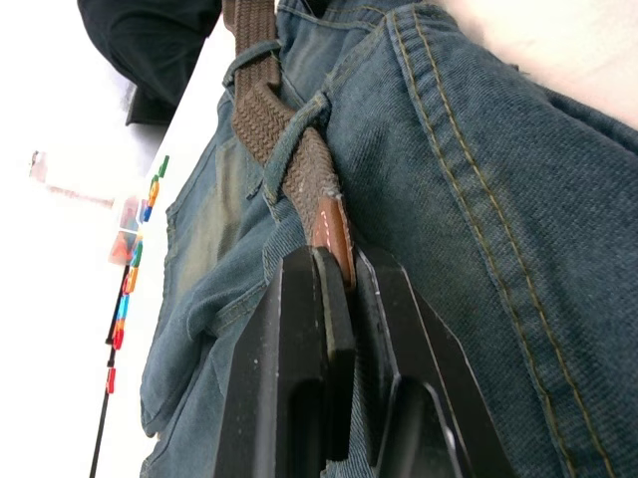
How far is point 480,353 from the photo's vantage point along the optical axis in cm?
8.5

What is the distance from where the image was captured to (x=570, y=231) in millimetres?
79

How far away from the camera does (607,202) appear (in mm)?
76

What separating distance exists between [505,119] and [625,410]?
0.215 ft

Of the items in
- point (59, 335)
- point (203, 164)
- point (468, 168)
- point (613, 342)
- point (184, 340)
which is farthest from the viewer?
point (59, 335)

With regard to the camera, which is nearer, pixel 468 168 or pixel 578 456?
pixel 578 456

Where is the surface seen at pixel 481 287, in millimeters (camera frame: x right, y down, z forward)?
(37, 11, 88)

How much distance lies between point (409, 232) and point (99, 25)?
97.6cm

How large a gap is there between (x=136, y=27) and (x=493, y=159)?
36.65 inches

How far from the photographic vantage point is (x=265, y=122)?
0.160 metres

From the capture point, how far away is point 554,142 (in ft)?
0.284

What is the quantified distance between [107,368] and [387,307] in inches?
27.33

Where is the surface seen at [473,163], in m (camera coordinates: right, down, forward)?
(0.038, -0.018, 0.095)

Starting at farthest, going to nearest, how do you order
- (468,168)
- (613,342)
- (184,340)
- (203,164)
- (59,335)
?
(59,335)
(203,164)
(184,340)
(468,168)
(613,342)

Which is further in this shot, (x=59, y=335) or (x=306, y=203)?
(x=59, y=335)

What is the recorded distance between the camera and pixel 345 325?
6.4cm

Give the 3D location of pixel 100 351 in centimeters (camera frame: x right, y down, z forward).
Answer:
(-35.8, 18.5, 64.0)

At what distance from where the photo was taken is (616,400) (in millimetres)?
67

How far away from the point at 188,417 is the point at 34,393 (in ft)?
1.584

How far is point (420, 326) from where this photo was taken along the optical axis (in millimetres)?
64

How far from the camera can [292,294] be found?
0.067 m

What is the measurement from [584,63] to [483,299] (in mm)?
74

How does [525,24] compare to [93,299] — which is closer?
[525,24]
